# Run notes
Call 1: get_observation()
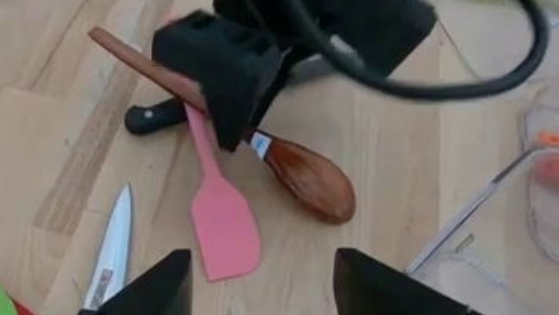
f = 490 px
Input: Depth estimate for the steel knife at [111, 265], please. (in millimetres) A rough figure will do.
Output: 300
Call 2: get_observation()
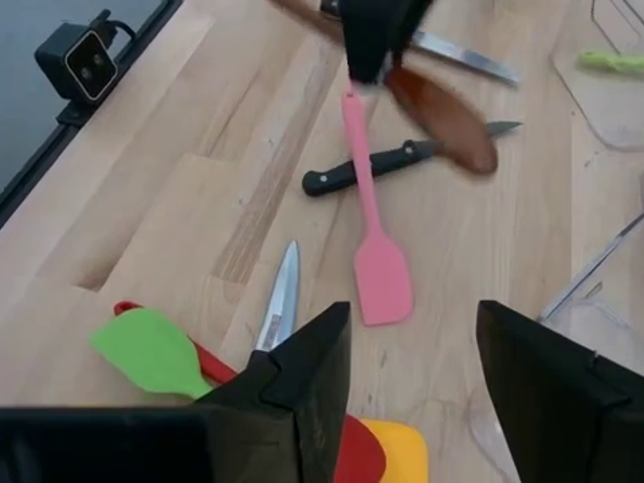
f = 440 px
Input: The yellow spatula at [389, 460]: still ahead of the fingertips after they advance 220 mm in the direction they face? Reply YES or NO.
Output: NO
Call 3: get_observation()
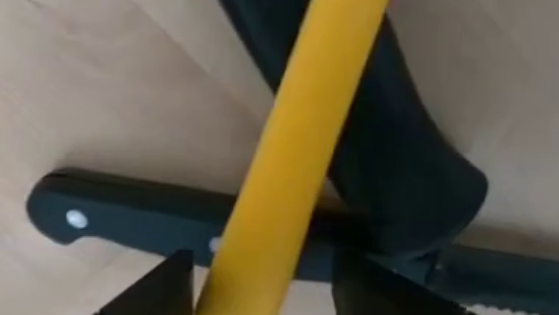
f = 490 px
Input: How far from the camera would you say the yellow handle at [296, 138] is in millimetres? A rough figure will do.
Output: 78
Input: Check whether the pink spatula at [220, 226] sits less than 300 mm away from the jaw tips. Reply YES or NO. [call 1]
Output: YES
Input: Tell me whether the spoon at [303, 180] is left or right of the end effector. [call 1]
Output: right
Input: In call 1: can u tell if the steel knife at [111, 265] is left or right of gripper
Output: left
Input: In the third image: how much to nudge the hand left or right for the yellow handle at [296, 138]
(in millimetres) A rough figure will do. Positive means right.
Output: +3
